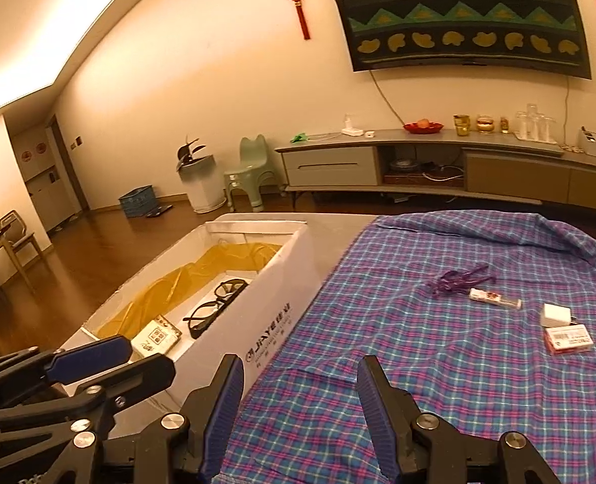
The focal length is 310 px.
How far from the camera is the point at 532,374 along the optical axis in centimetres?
25.4

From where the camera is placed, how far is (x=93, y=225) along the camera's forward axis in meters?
3.727

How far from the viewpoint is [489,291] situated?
40.0 centimetres

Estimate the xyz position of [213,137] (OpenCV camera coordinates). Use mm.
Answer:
(-722, -923, 2521)

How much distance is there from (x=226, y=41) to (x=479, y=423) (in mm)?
2584

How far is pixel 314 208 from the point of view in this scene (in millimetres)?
2077

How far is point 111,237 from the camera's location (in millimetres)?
2864

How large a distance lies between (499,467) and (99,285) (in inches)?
95.27

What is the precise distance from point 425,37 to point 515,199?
98.2 cm

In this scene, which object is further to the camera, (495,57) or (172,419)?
(495,57)

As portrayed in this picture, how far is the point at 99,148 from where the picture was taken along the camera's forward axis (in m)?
3.534

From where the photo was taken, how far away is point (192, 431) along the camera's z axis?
6.9 centimetres

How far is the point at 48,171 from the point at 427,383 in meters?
6.091

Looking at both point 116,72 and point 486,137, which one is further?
point 116,72

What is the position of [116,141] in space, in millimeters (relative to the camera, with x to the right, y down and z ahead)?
(-2266, -1339, 3273)

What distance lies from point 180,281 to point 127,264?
6.346 feet

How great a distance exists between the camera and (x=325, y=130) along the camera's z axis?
2.030 meters

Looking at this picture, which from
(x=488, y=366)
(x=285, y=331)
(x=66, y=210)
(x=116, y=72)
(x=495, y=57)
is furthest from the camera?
(x=66, y=210)

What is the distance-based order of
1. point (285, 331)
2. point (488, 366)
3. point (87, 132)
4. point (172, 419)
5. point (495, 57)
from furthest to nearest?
1. point (87, 132)
2. point (495, 57)
3. point (285, 331)
4. point (488, 366)
5. point (172, 419)

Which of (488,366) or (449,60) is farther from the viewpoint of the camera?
(449,60)

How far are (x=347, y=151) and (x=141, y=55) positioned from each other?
2412 mm

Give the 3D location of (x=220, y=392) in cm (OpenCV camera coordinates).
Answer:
(-2.5, 4.7, 8.7)

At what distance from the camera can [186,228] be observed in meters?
2.401
